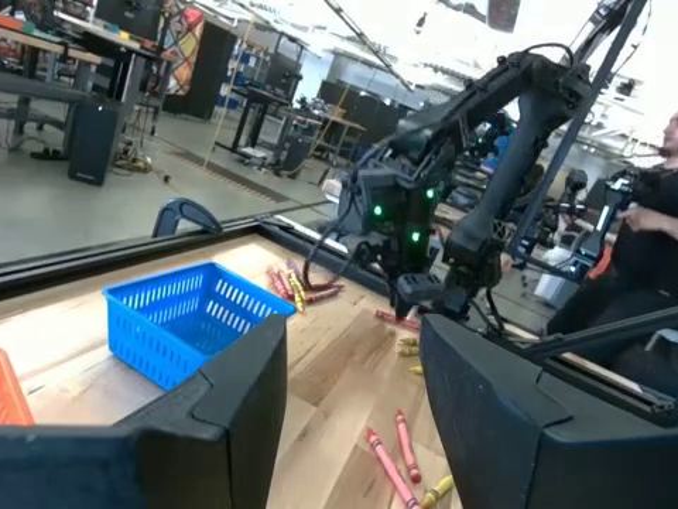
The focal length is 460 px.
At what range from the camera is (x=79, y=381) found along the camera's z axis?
13.03 inches

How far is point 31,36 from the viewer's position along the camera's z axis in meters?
2.866

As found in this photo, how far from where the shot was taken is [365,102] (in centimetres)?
482.9

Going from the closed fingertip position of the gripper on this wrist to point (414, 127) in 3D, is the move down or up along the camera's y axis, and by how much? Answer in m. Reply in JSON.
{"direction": "up", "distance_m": 0.172}

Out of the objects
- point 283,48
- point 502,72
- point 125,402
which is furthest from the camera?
point 283,48

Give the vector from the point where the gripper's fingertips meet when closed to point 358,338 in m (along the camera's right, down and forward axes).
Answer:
(0.018, 0.087, 0.476)

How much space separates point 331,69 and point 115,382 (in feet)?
16.060

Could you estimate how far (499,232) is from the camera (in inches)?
27.56

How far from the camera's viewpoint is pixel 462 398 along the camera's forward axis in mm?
83

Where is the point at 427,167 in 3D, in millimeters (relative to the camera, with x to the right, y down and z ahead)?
(103, -103, 547)

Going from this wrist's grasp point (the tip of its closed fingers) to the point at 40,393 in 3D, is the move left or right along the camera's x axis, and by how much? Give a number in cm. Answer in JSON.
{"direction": "left", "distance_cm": 21.3}

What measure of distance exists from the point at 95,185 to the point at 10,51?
45.86 inches

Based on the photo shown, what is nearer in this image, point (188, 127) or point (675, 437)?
point (675, 437)

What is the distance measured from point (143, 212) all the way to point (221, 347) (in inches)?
118.37

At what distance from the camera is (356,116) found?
4.887m

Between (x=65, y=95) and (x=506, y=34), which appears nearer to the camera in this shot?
(x=65, y=95)

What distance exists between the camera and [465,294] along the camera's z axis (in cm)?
73.1

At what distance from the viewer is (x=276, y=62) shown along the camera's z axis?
4869mm

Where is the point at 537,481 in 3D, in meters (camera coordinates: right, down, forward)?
(0.027, 0.030, 0.062)

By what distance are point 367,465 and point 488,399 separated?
0.331 m

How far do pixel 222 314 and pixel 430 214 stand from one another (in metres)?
0.283

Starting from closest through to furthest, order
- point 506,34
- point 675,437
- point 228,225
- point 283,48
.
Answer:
point 675,437, point 228,225, point 506,34, point 283,48

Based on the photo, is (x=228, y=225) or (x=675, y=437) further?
(x=228, y=225)

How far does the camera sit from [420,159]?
0.554 m

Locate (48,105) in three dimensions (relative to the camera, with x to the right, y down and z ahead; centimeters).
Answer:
(-241.2, -123.9, 367.7)

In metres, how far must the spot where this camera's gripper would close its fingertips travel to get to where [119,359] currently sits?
0.330

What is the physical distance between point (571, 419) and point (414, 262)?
0.547m
